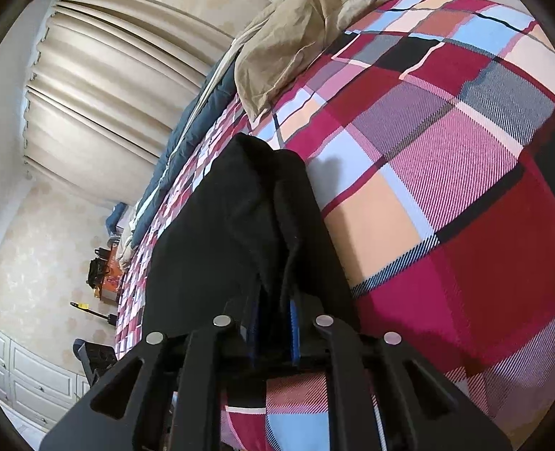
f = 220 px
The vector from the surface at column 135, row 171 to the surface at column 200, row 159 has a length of 1.44 metres.
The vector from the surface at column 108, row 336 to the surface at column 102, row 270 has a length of 0.70 metres.
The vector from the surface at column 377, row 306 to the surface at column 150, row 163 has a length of 1.97 metres.
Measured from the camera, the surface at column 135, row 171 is 1.65 metres away.
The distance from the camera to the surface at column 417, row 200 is 0.10 metres.
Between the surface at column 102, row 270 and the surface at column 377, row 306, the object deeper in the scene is the surface at column 102, row 270.
